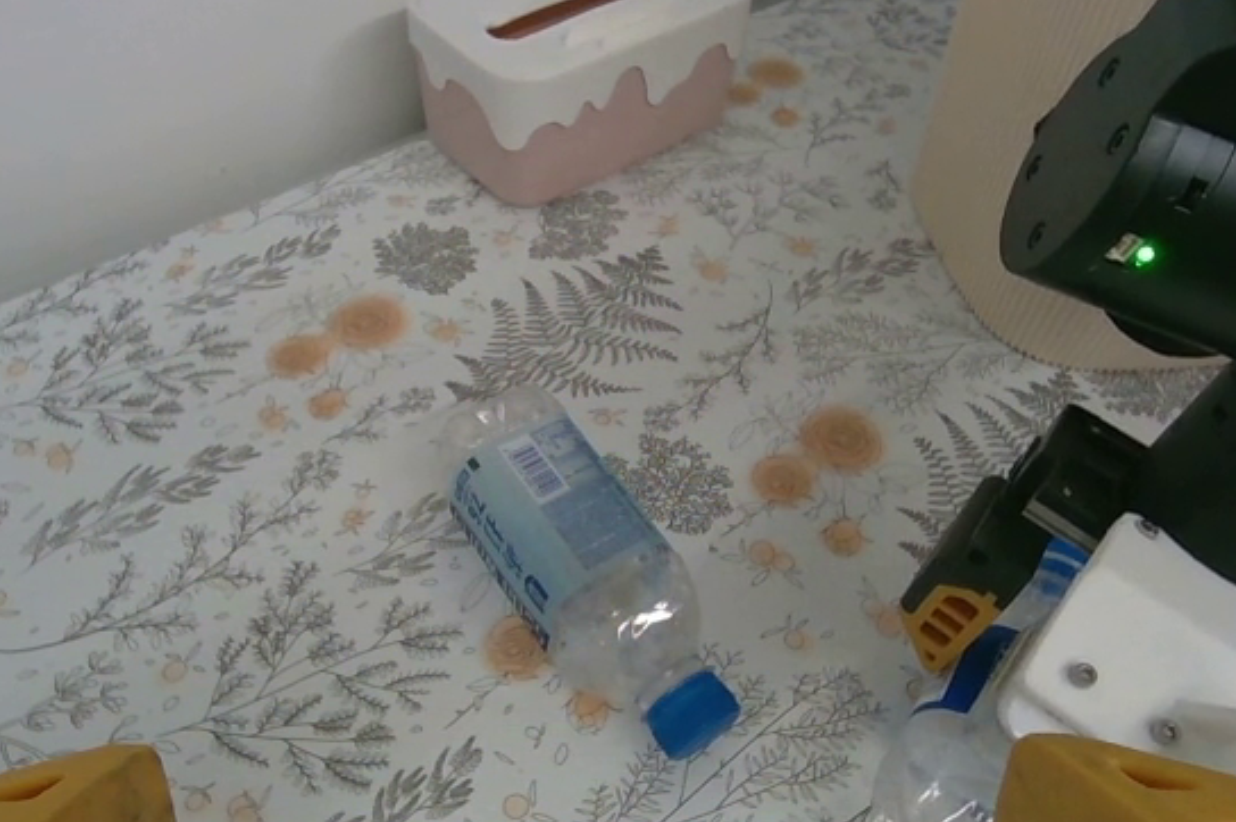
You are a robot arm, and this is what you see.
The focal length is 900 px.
**Question:** Is the blue cap @ <694, 714>'s width under 1.6 cm?
1. No
2. Yes
**Answer:** 1

**Question:** Estimate the camera's range to the pale blue label @ <571, 555>.
1. 33.5 cm
2. 5.0 cm
3. 9.5 cm
4. 17.8 cm
**Answer:** 1

**Question:** Please tell me the depth of the blue cap @ <694, 714> as seen from the camera.
1. 64.1 cm
2. 31.7 cm
**Answer:** 2

